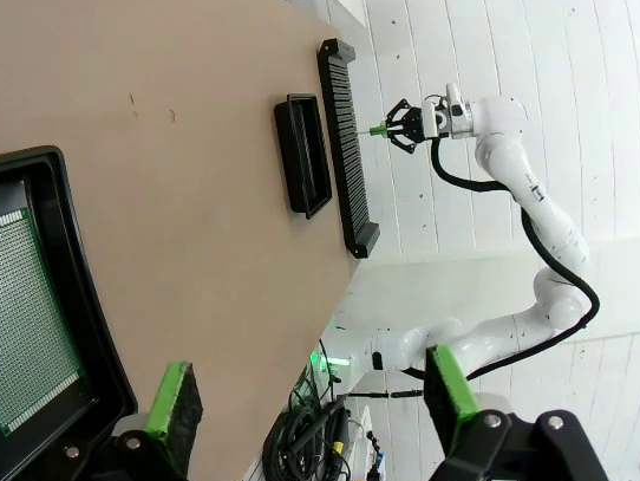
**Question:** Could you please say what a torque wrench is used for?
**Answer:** Tightening fasteners to a set torque

**Question:** Is distance camera to the spot at [0, 319] smaller than 0.08 metres? Yes or no?
**Answer:** no

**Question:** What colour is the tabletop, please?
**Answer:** The tabletop is tan.

**Question:** Compute the norm of the vector from the spot at [0, 319] to the surface at [407, 210]. (in meters)
**Answer:** 2.01

**Question:** Check which of the surface at [144, 215] and the surface at [436, 301] is farther from the camera.
**Answer:** surface at [436, 301]

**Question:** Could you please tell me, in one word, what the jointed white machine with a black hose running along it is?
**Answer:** Robot

**Question:** From the camera, how far is the surface at [575, 384] in meters?
**Answer:** 2.10

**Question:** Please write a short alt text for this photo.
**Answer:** Robot workspace seen from a gripper camera

